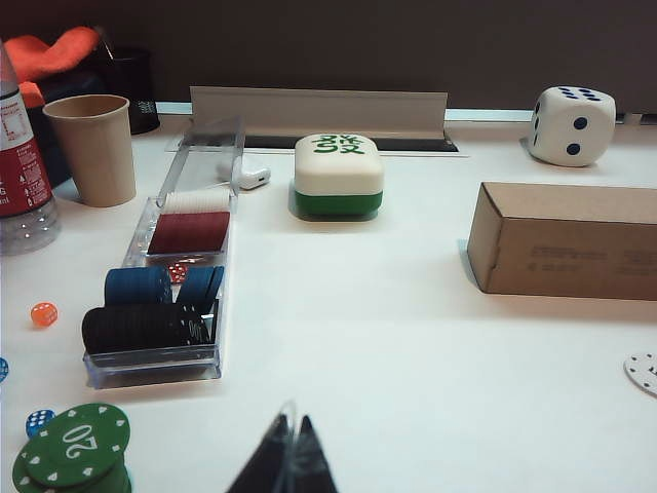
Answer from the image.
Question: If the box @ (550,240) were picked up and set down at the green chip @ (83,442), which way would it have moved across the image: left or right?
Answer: left

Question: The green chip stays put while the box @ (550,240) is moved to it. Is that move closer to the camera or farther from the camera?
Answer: closer

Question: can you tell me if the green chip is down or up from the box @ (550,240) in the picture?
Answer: down

